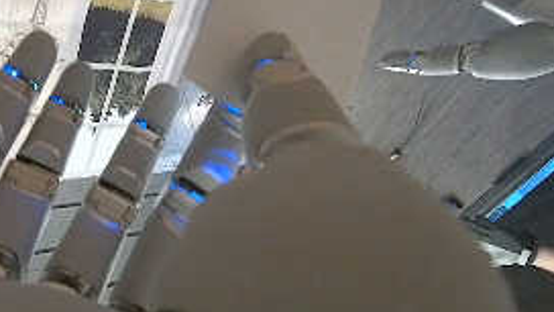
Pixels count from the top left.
The camera depth at point 447,162 is 7 ft.
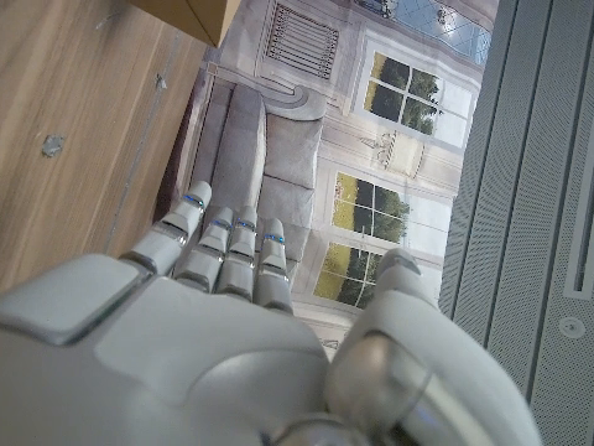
The camera depth at point 381,239 is 3 ft.
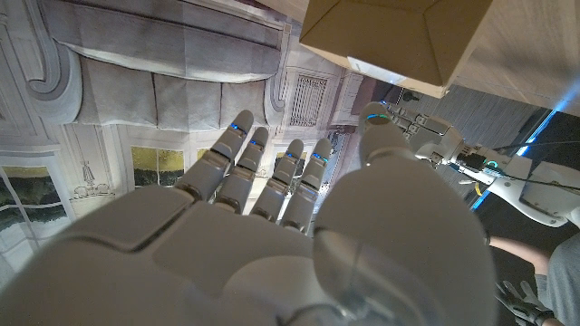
The camera depth at point 294,99 is 3 ft.
